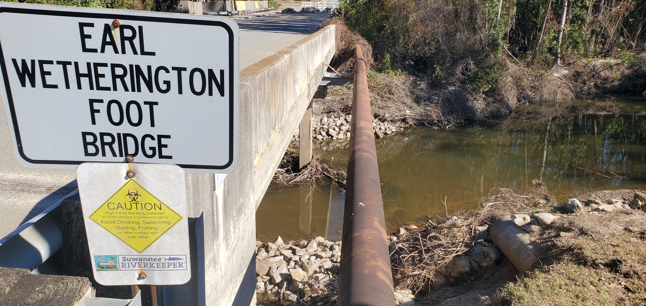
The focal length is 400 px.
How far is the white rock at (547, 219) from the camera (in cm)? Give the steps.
Endpoints: (533, 215), (558, 217)
Actual span ≈ 39.5 cm
Span in pixels = √((558 - 533)² + (217 - 215)²) = 25 px
Depth = focal length × actual span / span in pixels = 400 × 39.5 / 25 = 632.0 cm
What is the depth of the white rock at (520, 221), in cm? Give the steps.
Endpoints: (511, 219), (530, 219)
Actual span ≈ 30.7 cm
Span in pixels = 530 - 511 = 19 px
Depth = focal length × actual span / span in pixels = 400 × 30.7 / 19 = 646.3 cm
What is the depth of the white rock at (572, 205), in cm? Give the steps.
Endpoints: (561, 206), (580, 203)
Actual span ≈ 34.8 cm
Span in pixels = √((580 - 561)² + (206 - 203)²) = 19 px
Depth = focal length × actual span / span in pixels = 400 × 34.8 / 19 = 732.6 cm
